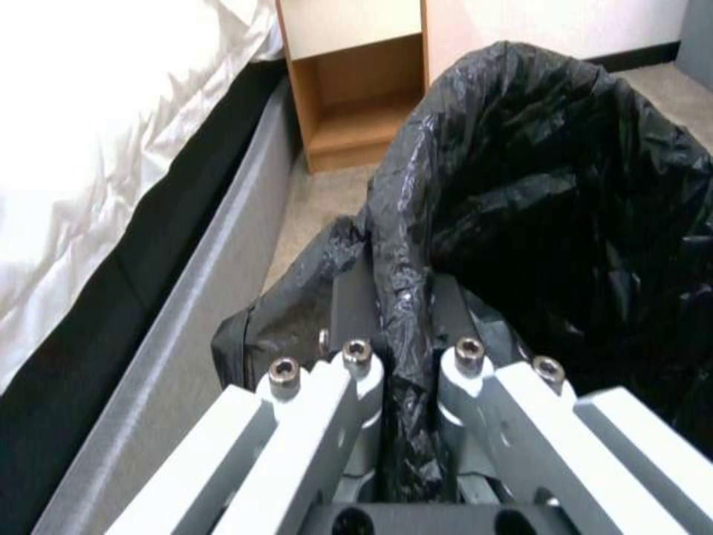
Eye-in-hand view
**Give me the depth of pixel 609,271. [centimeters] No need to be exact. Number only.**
19

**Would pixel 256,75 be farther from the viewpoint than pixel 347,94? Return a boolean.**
false

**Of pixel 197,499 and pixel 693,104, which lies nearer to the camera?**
pixel 197,499

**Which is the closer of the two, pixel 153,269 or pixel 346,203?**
pixel 153,269

